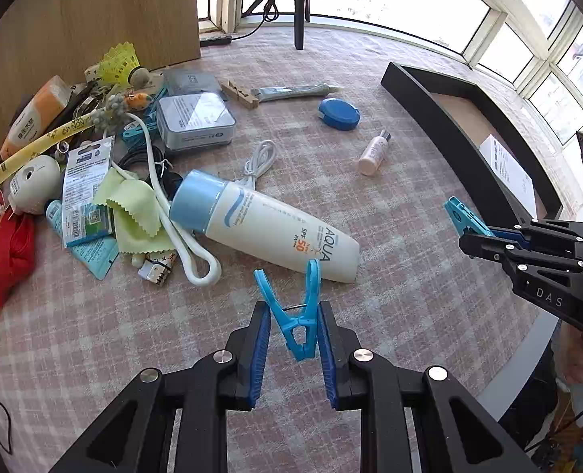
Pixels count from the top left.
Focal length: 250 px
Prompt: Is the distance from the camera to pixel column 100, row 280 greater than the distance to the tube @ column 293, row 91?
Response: No.

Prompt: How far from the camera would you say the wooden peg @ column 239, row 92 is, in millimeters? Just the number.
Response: 251

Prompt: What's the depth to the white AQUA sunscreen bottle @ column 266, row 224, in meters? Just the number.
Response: 0.159

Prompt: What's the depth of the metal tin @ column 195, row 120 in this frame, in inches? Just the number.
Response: 7.5

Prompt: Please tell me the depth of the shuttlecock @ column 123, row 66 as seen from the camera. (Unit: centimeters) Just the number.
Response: 19.2

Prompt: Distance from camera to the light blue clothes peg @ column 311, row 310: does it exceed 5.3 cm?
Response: Yes.

